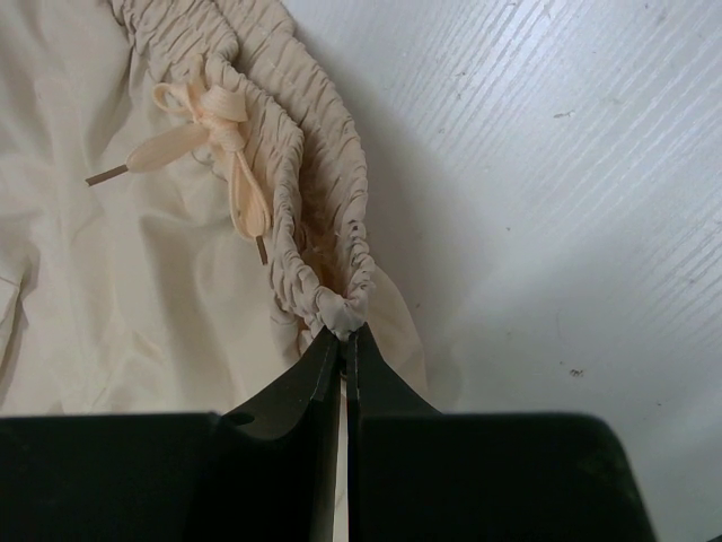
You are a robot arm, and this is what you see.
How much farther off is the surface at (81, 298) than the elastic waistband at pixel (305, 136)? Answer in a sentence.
Taking the elastic waistband at pixel (305, 136) as the reference, the surface at (81, 298) is farther away by 0.118 meters.

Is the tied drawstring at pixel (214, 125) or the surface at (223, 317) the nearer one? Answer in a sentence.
Looking at the tied drawstring at pixel (214, 125) and the surface at (223, 317), what sits nearer the lens is the tied drawstring at pixel (214, 125).

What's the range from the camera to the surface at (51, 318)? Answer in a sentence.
Relative to the camera, the surface at (51, 318) sits at a depth of 0.338 meters.

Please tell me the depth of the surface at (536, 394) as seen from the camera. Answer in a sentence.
The surface at (536, 394) lies at roughly 0.195 meters from the camera.

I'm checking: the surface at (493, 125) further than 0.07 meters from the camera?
Yes.

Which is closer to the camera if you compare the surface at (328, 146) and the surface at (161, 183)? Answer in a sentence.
Between the surface at (328, 146) and the surface at (161, 183), the one more in the foreground is the surface at (328, 146).

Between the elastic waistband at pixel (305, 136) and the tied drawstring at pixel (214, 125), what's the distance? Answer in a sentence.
The Euclidean distance from the elastic waistband at pixel (305, 136) to the tied drawstring at pixel (214, 125) measures 0.045 meters.

